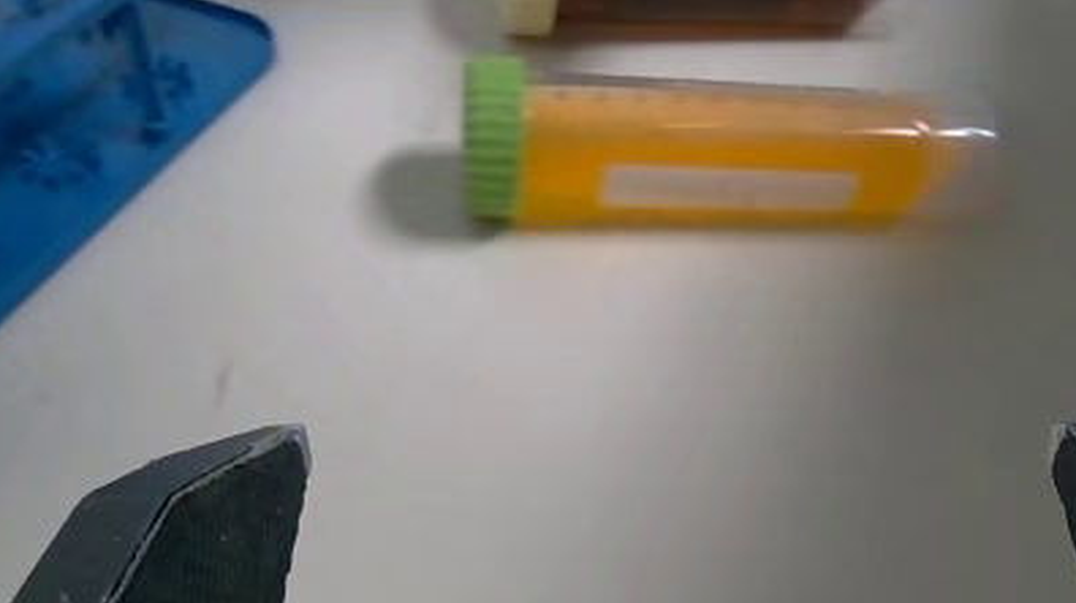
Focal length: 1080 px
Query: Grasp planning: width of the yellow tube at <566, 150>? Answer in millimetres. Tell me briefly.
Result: The yellow tube at <566, 150> is roughly 31 mm across.
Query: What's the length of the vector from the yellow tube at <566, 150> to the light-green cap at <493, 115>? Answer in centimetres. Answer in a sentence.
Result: The yellow tube at <566, 150> and the light-green cap at <493, 115> sit about 1.8 cm from each other.
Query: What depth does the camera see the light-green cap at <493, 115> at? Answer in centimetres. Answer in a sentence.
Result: The z-distance from the camera to the light-green cap at <493, 115> is 22.2 cm.
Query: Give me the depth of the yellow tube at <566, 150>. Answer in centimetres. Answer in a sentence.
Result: The camera sees the yellow tube at <566, 150> at a depth of 22.9 cm.
